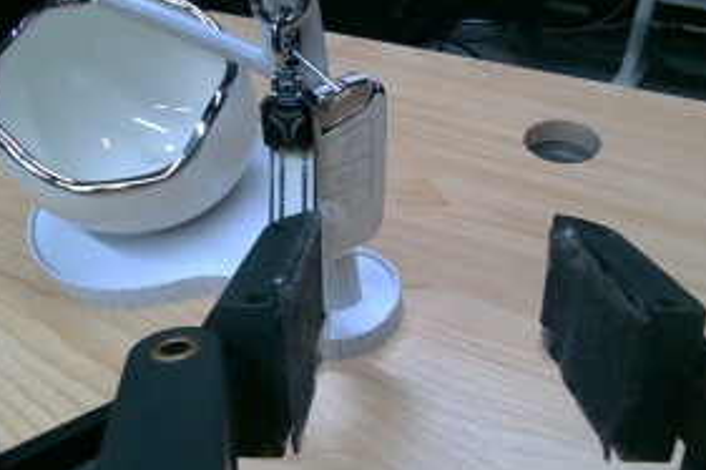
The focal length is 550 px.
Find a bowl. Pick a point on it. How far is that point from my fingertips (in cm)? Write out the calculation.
Where the fingertips would meet: pixel (434, 270), depth ≈ 11.2 cm
Bowl: pixel (119, 119), depth ≈ 32.8 cm
Forward = object depth - fingertip depth = 32.8 - 11.2 = 21.6 cm
Right of the fingertips ≈ -17.3 cm
Down from the fingertips ≈ -7.8 cm
Straight-line distance = sqrt(forward^2 + right^2 + down^2) = sqrt(21.6^2 + (-17.3)^2 + (-7.8)^2) = 28.8 cm
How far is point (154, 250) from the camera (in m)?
0.301
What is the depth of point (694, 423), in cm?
7.2
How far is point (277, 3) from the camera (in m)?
0.150
